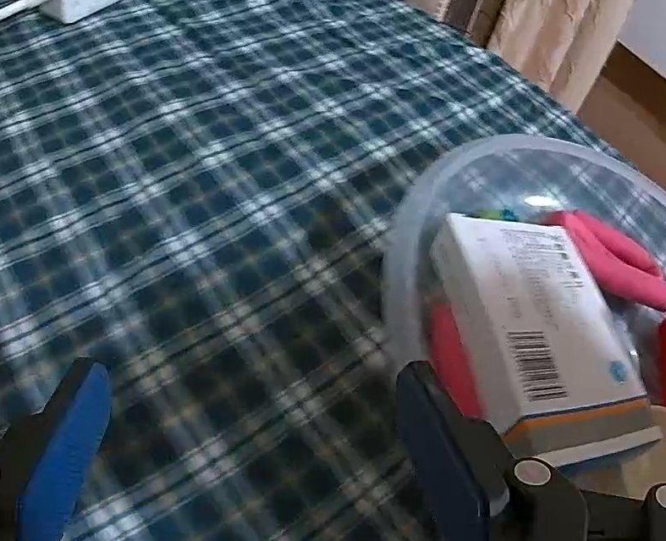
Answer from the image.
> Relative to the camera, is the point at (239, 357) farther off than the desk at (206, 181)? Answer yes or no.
No
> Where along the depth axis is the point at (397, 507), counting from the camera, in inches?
Measured from the camera, the point at (397, 507) is 6.6 in away.
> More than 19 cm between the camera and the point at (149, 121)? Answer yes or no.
Yes
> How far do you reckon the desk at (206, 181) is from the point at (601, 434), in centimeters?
Taking depth into account, the desk at (206, 181) and the point at (601, 434) are 19.2 cm apart.
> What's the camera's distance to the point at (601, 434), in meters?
From the lens, the point at (601, 434) is about 0.146 m away.
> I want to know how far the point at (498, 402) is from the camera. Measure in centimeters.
The point at (498, 402) appears at a camera distance of 15.6 cm.
